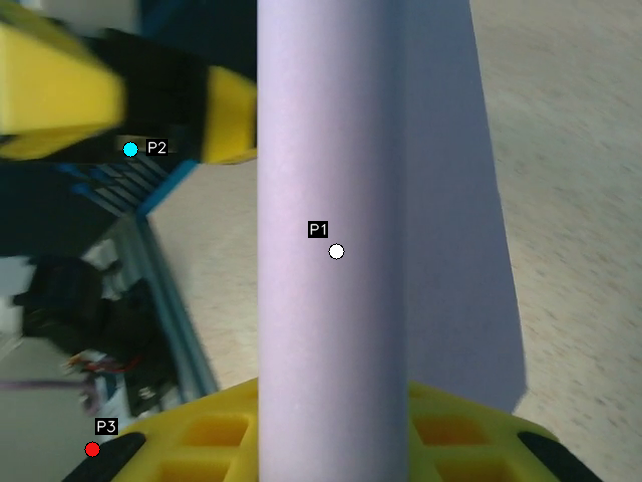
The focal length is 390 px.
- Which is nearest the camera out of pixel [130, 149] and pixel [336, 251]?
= pixel [336, 251]
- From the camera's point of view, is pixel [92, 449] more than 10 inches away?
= yep
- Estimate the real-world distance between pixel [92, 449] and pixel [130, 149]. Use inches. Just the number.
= 16.6
